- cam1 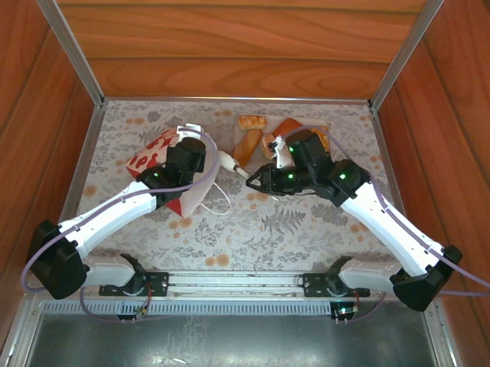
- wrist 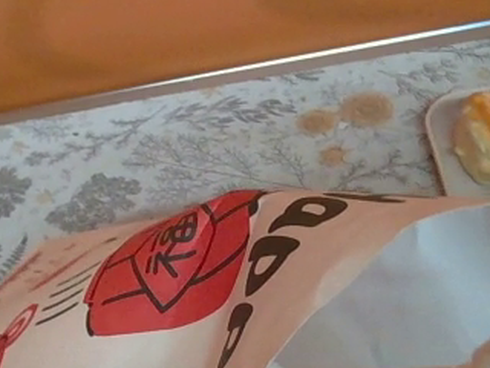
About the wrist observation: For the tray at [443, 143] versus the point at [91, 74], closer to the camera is the tray at [443, 143].
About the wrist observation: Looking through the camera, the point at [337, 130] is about 47 cm away.
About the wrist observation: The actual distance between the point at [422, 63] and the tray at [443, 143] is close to 10 cm.
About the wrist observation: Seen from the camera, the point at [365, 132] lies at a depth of 46 cm.
